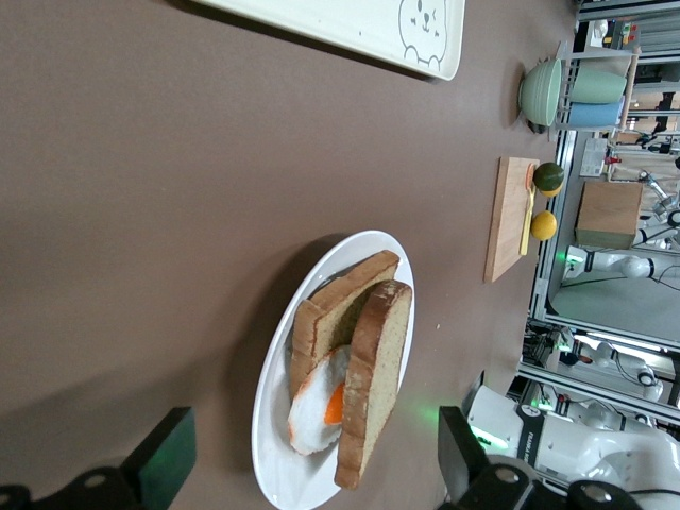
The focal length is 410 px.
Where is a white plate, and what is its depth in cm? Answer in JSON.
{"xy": [295, 482], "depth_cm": 30.6}
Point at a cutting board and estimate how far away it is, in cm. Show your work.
Location: (511, 188)
Edges: (504, 272), (519, 159)
Apparent span = √((519 - 504)² + (272 - 159)²) = 114 px
Real span ≈ 23.8 cm
Distance = focal length · real span / apparent span = 410 · 23.8 / 114 = 85.6 cm
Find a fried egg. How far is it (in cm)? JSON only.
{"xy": [315, 419], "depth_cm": 29.5}
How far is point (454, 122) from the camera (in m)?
0.513
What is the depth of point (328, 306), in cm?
27.1
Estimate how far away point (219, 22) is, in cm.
20.9
